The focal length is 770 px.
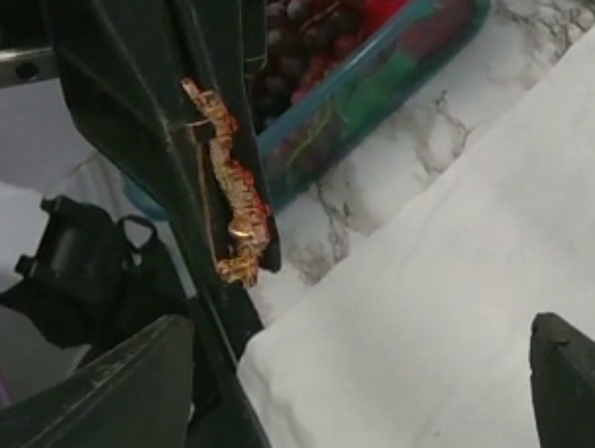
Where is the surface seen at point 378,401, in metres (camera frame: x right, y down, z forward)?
(0.052, 0.114, 0.492)

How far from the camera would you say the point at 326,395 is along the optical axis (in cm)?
51.6

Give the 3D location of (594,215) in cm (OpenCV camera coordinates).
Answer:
(18.6, -0.6, 46.6)

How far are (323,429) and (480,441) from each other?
4.44 inches

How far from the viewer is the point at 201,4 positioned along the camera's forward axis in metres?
0.179

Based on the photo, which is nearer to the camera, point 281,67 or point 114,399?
point 114,399

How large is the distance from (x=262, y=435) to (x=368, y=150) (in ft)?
0.774

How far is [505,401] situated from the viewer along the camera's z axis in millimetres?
439

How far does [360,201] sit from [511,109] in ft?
0.441

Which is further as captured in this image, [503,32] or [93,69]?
[503,32]

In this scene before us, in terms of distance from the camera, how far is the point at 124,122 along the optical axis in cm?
20.8

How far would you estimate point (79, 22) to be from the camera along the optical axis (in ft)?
0.664

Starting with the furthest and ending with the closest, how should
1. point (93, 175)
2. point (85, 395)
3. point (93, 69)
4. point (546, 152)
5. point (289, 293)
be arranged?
1. point (93, 175)
2. point (289, 293)
3. point (546, 152)
4. point (93, 69)
5. point (85, 395)

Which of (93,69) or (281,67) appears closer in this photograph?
(93,69)

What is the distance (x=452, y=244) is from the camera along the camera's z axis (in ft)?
1.706

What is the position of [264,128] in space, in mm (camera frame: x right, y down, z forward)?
(-25, -75, 620)

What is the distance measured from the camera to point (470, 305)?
19.20 inches

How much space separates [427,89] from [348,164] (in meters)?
0.088

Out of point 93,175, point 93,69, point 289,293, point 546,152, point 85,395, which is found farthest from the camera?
point 93,175

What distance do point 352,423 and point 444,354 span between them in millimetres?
75

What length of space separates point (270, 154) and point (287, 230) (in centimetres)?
7.0

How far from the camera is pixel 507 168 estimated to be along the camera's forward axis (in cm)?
52.7

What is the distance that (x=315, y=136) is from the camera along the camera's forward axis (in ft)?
1.972
